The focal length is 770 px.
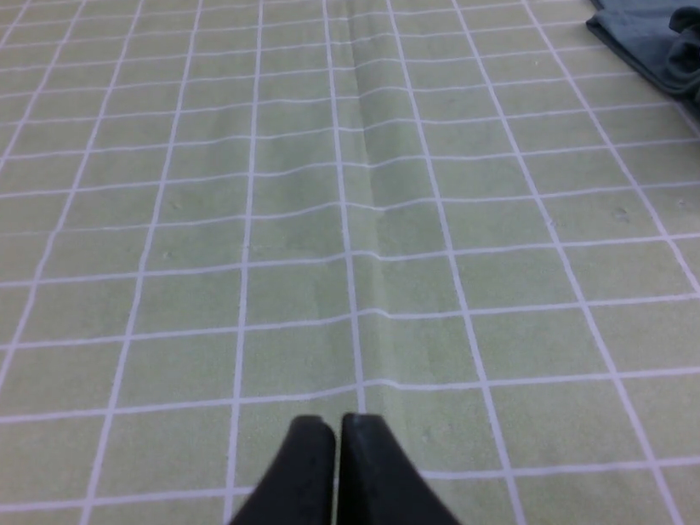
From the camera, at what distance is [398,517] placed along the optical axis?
0.08 metres

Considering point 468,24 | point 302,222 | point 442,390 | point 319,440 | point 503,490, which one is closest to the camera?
point 319,440

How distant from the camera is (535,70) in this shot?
0.48m

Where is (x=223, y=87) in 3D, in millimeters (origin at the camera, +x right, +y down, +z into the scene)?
(-81, -113, 493)

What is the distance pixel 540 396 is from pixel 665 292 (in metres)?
0.08

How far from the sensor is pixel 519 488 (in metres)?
0.25

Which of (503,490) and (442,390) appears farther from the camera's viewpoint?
(442,390)

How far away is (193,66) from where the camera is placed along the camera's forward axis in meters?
0.52

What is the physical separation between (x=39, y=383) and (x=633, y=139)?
31.7 centimetres

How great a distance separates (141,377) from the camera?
11.80 inches

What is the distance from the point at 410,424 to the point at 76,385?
0.433ft

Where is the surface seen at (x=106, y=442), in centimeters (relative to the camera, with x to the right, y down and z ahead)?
(-8.9, 6.5, 27.6)

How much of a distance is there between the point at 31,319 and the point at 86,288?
0.03m

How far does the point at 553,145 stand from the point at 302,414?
0.22 m

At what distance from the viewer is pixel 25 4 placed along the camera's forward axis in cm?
62.6

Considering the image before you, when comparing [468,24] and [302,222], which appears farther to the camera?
[468,24]

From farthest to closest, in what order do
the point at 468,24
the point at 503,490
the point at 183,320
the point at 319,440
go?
the point at 468,24, the point at 183,320, the point at 503,490, the point at 319,440

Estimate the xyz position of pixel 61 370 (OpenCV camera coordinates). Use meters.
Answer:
(-0.116, 0.044, 0.305)

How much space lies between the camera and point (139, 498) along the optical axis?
0.845 ft

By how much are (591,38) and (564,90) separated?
0.252 ft

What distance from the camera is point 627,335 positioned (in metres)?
0.30

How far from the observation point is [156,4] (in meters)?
0.61

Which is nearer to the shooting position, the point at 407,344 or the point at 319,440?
the point at 319,440
